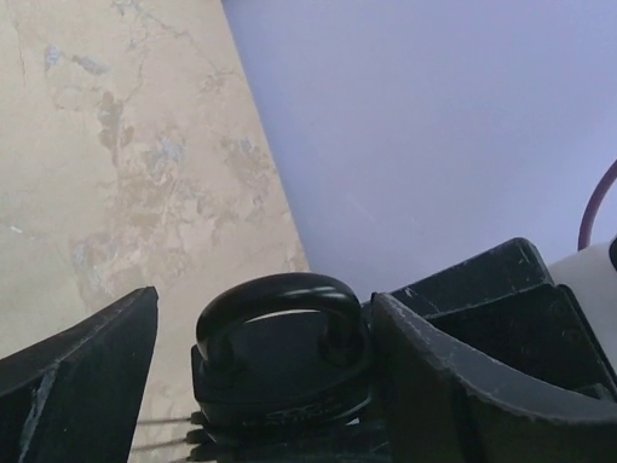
Q1. I'm trying to figure out if the padlock at column 280, row 368 or the spot at pixel column 610, row 99 is closer to the camera. Which?
A1. The padlock at column 280, row 368

Q2. please estimate depth for the spot at pixel column 246, row 148
A2. 0.658 metres

Q3. Tell me: the spot at pixel column 347, row 123 or the spot at pixel column 50, row 260, which is nearer the camera?
A3. The spot at pixel column 50, row 260

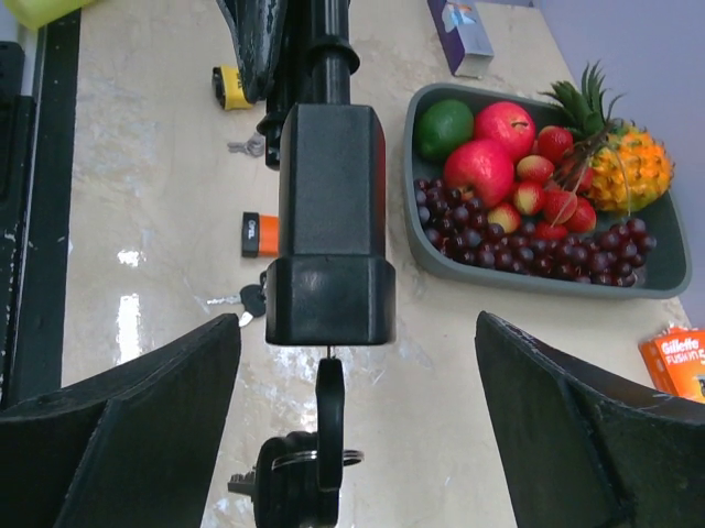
Q4. I'm trying to figure out if the spot at pixel column 339, row 121 or the spot at pixel column 273, row 190 is closer to the camera. Which?
A4. The spot at pixel column 339, row 121

Q5. please estimate depth for the black-headed key at column 331, row 429
A5. 0.092 metres

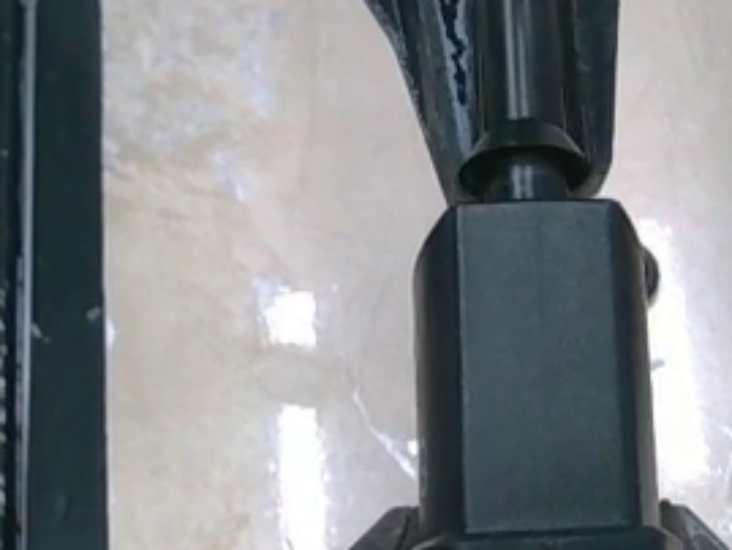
Q6. I'm trying to figure out if the spot at pixel column 657, row 300 or the black padlock at column 534, row 368 is closer to the camera. Which?
A6. The black padlock at column 534, row 368

Q7. please estimate depth for the spot at pixel column 314, row 300
A7. 0.462 metres

